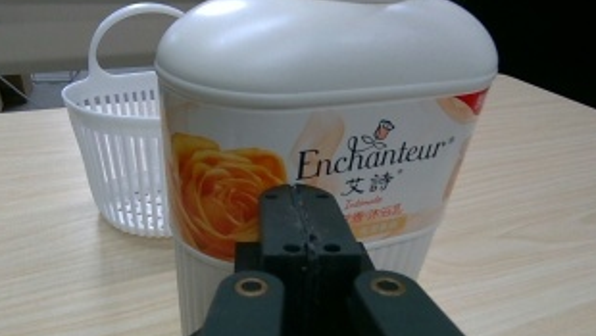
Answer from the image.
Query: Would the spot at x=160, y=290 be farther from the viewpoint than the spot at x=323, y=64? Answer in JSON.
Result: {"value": true}
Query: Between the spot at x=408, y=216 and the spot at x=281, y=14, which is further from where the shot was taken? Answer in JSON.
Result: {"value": "spot at x=408, y=216"}
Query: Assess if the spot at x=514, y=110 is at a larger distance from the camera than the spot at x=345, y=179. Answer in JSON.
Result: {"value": true}
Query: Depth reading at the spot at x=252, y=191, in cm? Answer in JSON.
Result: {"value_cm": 11}
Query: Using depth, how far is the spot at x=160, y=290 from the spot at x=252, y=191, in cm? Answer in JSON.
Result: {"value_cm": 17}
